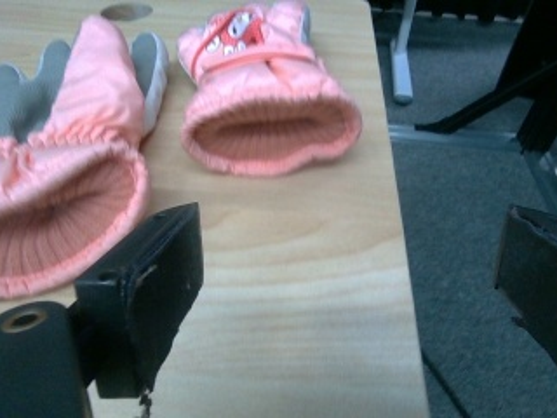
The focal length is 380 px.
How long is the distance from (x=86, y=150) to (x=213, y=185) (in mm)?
73

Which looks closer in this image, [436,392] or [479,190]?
[436,392]

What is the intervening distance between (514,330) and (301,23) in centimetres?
79.8

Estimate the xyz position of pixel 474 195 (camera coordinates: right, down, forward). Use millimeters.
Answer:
(556, -37, 1029)

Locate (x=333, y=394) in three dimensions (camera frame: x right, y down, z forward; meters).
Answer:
(0.021, 0.071, 0.142)

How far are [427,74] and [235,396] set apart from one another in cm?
161.0

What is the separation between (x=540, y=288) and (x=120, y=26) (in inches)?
16.08

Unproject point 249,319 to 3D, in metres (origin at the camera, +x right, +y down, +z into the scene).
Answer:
(-0.012, 0.048, 0.165)

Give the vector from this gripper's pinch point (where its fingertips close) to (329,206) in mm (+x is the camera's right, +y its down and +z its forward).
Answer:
(10, -8, 98)

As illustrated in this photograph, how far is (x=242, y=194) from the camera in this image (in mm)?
216

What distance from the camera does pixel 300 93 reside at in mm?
189

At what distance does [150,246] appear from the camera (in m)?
0.08

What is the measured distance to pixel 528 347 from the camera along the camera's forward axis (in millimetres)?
741

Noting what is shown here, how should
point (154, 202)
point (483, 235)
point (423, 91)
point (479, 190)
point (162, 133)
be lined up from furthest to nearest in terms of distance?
point (423, 91) > point (479, 190) > point (483, 235) > point (162, 133) > point (154, 202)

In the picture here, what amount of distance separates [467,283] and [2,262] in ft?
2.92

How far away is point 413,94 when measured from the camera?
1382 mm

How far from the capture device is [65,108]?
0.656ft

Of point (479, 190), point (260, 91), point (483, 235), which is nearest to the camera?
point (260, 91)

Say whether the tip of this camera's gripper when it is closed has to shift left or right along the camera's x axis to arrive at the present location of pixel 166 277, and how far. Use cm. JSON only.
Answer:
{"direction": "left", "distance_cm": 4.1}

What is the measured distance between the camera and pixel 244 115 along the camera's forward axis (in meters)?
0.20

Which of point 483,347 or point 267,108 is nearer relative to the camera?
point 267,108

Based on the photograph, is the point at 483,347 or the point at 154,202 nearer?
the point at 154,202

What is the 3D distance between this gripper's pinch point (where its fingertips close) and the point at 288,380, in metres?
0.07

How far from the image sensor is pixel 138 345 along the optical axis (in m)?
0.07

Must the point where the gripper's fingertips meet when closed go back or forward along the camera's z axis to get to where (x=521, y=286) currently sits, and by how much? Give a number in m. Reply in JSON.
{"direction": "back", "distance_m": 0.030}

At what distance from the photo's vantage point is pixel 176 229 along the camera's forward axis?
84mm

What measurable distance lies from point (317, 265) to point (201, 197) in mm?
77
